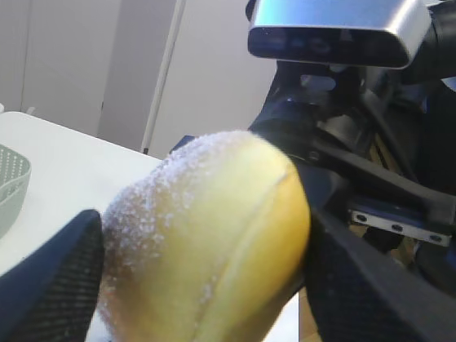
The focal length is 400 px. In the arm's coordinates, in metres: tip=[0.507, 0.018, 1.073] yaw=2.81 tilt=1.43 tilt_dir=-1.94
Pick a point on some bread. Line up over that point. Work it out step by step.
Bread: pixel (212, 237)
Spot straight below the gripper: (203, 238)
Error right in the picture ≈ -0.004 m
Error up in the picture ≈ -0.020 m
Picture right, in the arm's axes = (cos(yaw), sin(yaw)) = (cos(2.81), sin(2.81)) = (-0.946, 0.326)
Picture up, in the arm's axes = (-sin(yaw), cos(yaw)) = (-0.326, -0.946)
Move = error right * picture right + error up * picture up = -0.004 * (-0.946, 0.326) + (-0.020) * (-0.326, -0.946) = (0.010, 0.018) m
Target = tip + move = (0.507, 0.018) + (0.010, 0.018) = (0.517, 0.036) m
Distance to move = sqrt(0.010^2 + 0.018^2) = 0.021 m
Lined up already (within 0.02 m)? 0.021 >= 0.02, so no
